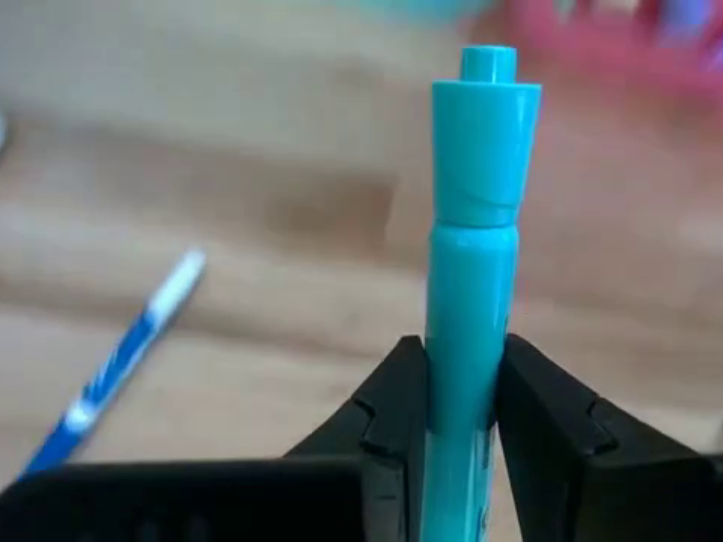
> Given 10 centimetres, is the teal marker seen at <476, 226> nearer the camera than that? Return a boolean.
true
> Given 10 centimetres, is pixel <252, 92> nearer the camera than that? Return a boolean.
false
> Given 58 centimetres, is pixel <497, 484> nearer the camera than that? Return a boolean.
true
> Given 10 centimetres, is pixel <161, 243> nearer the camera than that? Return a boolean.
false
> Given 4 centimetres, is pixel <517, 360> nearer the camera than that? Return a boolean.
false
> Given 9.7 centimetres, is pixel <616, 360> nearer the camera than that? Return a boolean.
false
